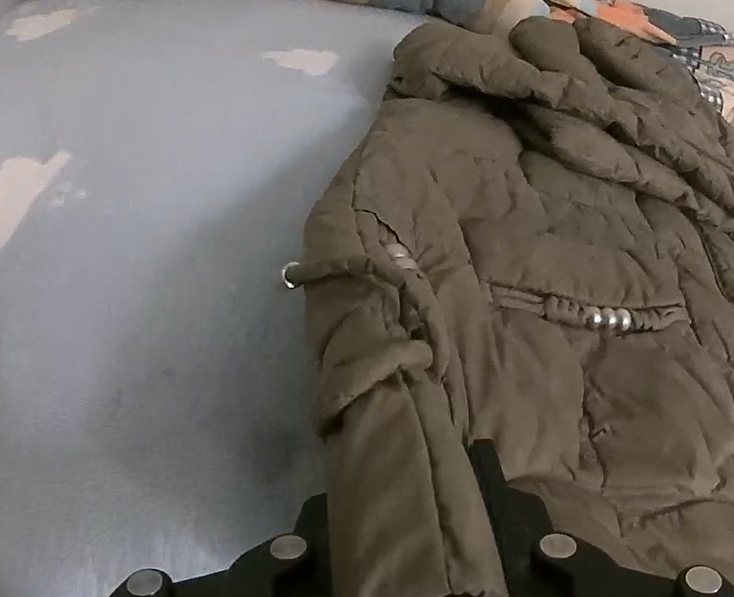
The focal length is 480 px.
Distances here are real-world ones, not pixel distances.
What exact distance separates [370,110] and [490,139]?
117 mm

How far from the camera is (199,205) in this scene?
0.840ft

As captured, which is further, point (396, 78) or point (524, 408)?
point (396, 78)

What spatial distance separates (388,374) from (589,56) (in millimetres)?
447

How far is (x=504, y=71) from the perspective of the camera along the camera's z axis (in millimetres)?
311

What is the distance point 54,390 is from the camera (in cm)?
16.8

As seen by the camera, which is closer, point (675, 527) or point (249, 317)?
point (675, 527)

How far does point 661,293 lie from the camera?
9.21 inches

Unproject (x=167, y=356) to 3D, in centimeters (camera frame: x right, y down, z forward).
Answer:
(-8.5, 2.3, 19.0)

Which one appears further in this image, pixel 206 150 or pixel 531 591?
pixel 206 150

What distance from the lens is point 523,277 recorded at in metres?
0.217

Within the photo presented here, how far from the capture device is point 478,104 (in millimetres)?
330

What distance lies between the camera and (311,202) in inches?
10.79

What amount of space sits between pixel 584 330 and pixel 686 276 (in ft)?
0.381

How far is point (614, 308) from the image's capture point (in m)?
0.216

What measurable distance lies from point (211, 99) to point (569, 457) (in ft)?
1.129

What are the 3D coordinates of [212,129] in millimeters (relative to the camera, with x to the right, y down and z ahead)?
(-110, -118, 311)

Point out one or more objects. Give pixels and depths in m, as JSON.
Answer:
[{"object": "olive-brown quilted jacket", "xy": [622, 309], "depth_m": 0.218}, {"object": "light blue bed sheet", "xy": [76, 277], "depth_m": 0.207}]
